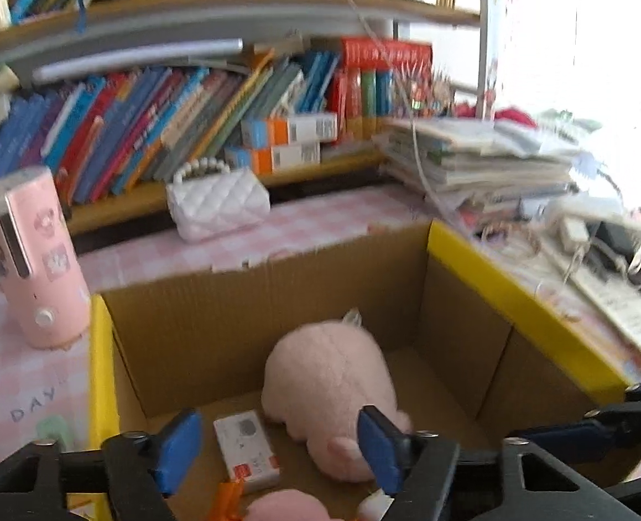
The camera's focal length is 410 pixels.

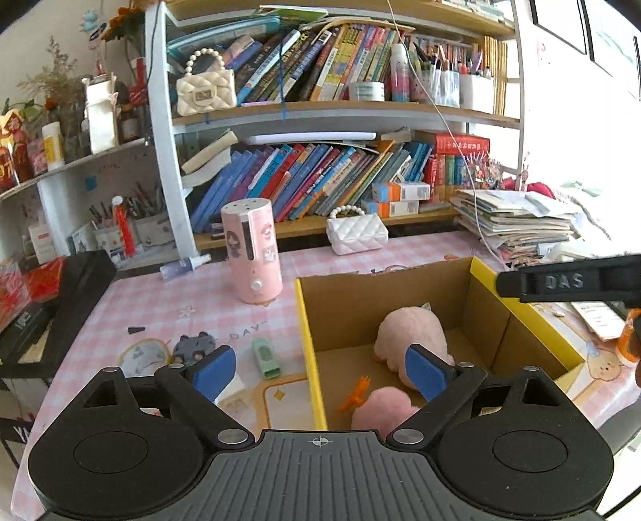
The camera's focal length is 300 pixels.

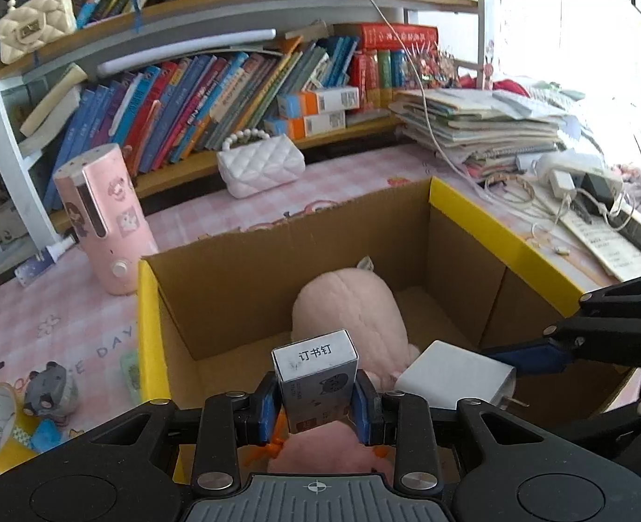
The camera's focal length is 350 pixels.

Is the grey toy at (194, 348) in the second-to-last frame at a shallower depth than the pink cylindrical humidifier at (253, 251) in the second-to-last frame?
yes
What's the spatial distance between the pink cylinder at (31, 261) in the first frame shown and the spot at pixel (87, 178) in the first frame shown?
approximately 29.1 centimetres
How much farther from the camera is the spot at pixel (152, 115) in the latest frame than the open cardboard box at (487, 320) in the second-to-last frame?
16.9 centimetres
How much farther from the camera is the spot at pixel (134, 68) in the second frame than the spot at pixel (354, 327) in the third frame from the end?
22.2 centimetres
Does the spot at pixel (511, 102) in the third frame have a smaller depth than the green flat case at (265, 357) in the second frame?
no
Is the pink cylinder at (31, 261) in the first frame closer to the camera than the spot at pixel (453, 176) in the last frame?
yes
